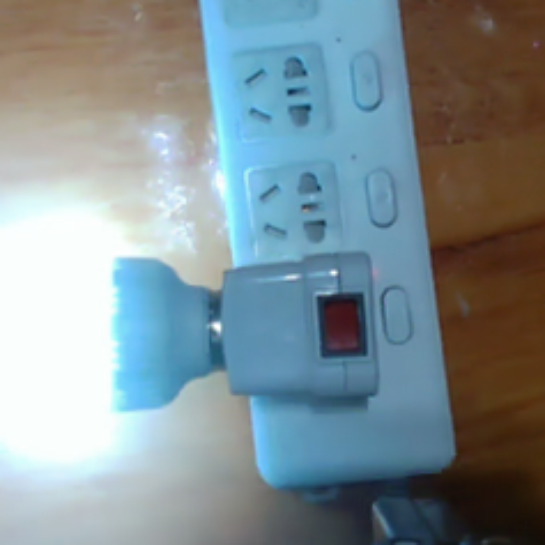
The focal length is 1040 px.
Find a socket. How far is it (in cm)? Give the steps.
Position in the image: (295, 215)
Endpoints: (251, 216), (338, 206)
Size in the image = √((338 - 251)² + (216 - 206)²) = 88 px
Physical size ≈ 3.1 cm
Depth = focal length · physical size / size in the image = 1040 · 3.1 / 88 = 36.6 cm
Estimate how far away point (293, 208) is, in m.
0.37
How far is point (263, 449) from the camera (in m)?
0.37
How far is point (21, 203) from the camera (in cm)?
40.4
